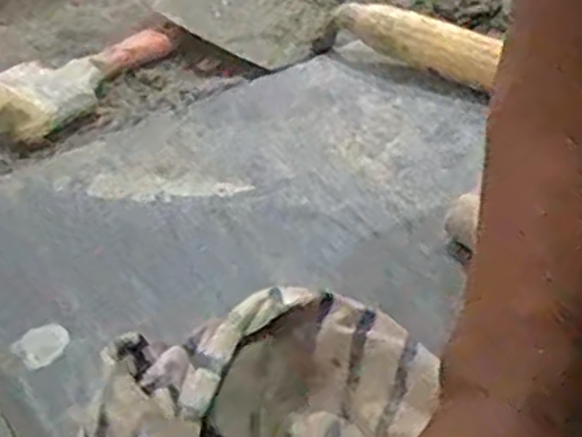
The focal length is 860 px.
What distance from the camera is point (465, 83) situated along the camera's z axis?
563 millimetres

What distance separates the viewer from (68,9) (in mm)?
649

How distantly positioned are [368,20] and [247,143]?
4.90 inches

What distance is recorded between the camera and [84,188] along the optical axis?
1.644 ft

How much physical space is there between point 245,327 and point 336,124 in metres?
0.22

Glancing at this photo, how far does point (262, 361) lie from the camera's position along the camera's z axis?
14.01 inches

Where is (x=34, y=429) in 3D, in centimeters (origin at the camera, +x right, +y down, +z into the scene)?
(-11.2, 9.2, 38.3)

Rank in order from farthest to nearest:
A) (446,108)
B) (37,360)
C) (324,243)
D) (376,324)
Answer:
1. (446,108)
2. (324,243)
3. (37,360)
4. (376,324)

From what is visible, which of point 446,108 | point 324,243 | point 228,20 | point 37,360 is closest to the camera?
point 37,360

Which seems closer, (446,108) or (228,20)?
(446,108)

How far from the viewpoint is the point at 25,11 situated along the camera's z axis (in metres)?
0.64

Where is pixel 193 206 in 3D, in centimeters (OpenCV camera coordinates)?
(-5.5, -0.7, 48.2)

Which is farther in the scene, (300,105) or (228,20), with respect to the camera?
(228,20)

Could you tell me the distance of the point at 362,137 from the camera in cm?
52.7

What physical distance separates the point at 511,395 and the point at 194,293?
18.6 cm

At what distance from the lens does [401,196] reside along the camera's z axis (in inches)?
19.00

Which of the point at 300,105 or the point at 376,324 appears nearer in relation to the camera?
the point at 376,324

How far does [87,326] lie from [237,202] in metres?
0.11

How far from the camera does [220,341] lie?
0.35 metres

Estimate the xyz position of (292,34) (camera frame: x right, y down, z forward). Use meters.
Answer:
(0.001, -0.131, 0.605)

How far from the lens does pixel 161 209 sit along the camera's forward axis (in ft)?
1.58

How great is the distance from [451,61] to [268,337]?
0.917 ft

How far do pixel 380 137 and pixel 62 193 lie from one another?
19.2cm
